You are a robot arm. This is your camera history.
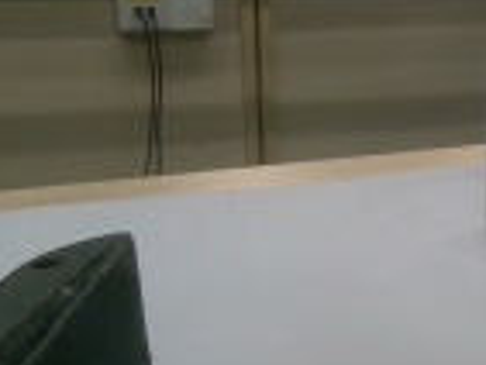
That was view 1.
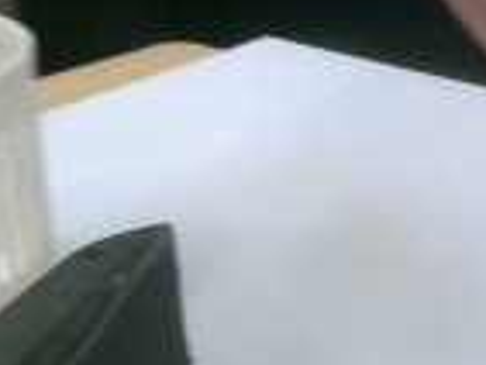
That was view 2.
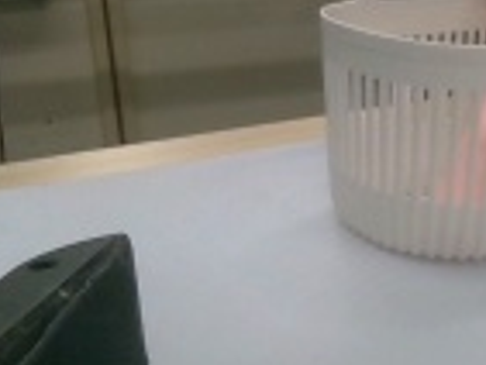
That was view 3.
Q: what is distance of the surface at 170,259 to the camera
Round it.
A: Roughly 0.3 m.
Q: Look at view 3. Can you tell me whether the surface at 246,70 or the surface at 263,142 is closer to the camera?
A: That's the surface at 263,142.
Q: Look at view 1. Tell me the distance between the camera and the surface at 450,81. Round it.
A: 1.7 m or so.
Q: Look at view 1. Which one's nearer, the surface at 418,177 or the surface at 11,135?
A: It's the surface at 418,177.
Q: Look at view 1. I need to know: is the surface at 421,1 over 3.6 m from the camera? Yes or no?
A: No
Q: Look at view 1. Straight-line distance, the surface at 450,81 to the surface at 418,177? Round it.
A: Just about 1.3 m.
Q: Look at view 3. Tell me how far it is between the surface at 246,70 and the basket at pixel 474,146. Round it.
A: 1.4 m or so.
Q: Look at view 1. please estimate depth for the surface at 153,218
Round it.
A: About 0.4 m.
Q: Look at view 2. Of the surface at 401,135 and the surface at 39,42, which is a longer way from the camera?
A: The surface at 39,42.
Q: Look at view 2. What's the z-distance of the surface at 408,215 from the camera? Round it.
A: Around 0.4 m.
